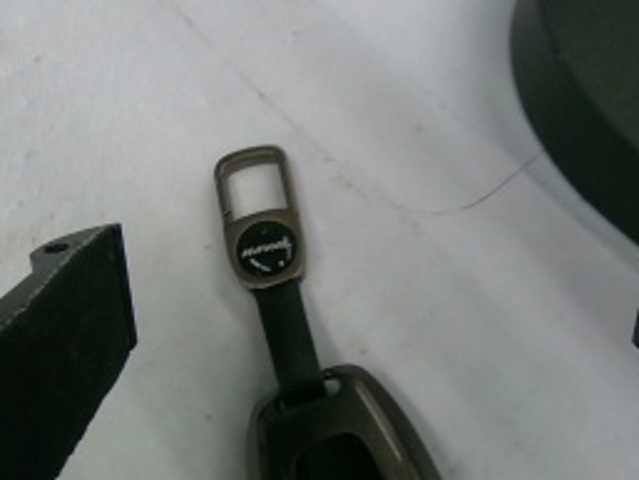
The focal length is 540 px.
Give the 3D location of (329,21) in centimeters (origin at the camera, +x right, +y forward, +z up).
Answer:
(0.3, 17.3, 7.1)

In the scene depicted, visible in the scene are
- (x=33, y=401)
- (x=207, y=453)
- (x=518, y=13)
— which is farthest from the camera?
(x=518, y=13)

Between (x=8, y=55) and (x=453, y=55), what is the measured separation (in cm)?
14.4

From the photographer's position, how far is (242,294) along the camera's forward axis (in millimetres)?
144

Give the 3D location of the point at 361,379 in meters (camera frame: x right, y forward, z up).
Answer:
(0.010, 0.121, -0.031)

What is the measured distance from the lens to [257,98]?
0.16m

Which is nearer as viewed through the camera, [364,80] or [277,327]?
[277,327]

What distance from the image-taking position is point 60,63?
0.567 feet

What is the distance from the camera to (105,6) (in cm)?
18.0

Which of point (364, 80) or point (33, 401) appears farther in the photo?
point (364, 80)

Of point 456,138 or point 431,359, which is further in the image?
point 456,138

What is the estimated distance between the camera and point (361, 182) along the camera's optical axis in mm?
153

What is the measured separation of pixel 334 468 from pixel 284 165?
3.14 inches

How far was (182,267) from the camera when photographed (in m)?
0.15

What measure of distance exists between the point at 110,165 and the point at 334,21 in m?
0.08

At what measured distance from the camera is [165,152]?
16.0 cm

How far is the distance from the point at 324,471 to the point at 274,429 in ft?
0.04

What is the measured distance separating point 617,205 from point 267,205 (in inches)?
3.63

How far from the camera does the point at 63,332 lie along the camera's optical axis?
6.9 cm

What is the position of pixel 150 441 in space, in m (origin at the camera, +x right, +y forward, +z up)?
(-0.041, 0.131, -0.048)

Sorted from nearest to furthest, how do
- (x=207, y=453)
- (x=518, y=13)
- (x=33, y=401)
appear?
(x=33, y=401) → (x=207, y=453) → (x=518, y=13)

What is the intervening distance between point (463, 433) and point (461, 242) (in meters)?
0.05

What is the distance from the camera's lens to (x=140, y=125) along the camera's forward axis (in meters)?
0.16
